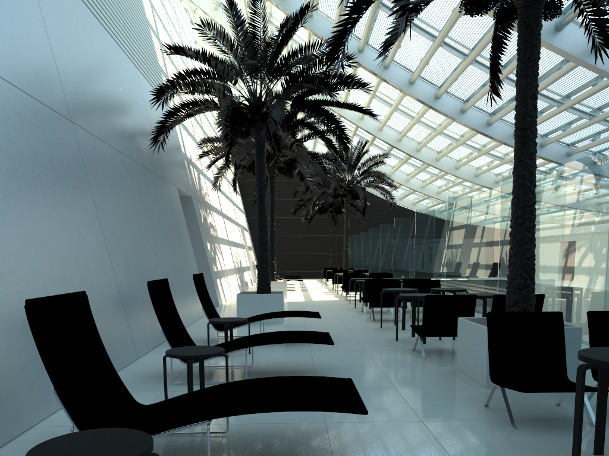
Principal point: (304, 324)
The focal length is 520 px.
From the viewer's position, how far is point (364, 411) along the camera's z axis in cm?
318

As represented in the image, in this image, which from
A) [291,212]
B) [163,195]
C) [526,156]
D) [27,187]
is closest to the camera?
[27,187]

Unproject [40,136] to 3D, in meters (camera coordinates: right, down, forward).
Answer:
(-2.95, -2.10, 5.79)

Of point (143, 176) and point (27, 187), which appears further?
point (143, 176)

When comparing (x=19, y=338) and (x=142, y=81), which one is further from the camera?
(x=142, y=81)

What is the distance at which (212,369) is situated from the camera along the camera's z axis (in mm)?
6576

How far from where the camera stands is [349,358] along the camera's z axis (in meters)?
7.17

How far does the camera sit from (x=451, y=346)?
8113mm

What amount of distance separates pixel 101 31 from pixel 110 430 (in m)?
9.34

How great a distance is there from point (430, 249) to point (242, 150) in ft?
20.5

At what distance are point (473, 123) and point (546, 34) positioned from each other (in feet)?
20.0

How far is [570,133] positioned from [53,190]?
14816 mm

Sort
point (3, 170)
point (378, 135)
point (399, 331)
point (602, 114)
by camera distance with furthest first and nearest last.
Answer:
1. point (378, 135)
2. point (602, 114)
3. point (399, 331)
4. point (3, 170)

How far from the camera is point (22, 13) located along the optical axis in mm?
6090

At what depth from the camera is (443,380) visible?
19.2ft

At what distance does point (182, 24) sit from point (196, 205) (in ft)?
42.0

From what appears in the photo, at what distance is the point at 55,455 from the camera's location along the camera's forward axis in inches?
91.5

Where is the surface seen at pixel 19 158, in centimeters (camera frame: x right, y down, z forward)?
(-285, -167, 519)

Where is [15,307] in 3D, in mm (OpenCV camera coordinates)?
(-2498, -143, 4486)

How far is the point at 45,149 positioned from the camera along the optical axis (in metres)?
5.83

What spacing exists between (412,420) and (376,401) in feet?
2.05

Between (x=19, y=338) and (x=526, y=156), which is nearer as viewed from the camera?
(x=19, y=338)

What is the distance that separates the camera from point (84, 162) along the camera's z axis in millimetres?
6953
